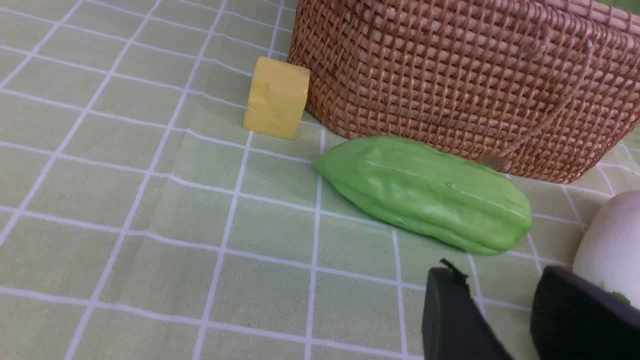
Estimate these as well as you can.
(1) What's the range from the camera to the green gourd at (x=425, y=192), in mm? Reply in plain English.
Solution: Estimated at 243 millimetres.
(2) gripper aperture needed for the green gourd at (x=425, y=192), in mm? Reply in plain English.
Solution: Somewhere near 47 millimetres.
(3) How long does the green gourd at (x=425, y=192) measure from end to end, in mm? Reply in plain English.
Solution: It's about 122 millimetres long.
